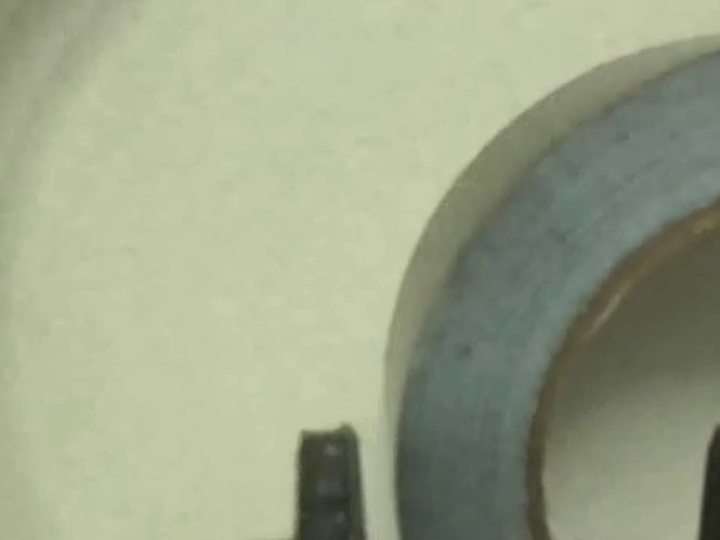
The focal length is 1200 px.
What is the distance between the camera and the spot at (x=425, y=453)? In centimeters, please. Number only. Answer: 15.8
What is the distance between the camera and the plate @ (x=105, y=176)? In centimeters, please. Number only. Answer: 21.1
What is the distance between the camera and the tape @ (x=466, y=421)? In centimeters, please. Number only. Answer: 15.7
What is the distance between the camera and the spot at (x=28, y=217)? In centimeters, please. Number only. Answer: 21.2
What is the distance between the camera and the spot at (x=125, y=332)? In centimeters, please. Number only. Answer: 21.6
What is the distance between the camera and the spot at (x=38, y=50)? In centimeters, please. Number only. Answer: 20.7
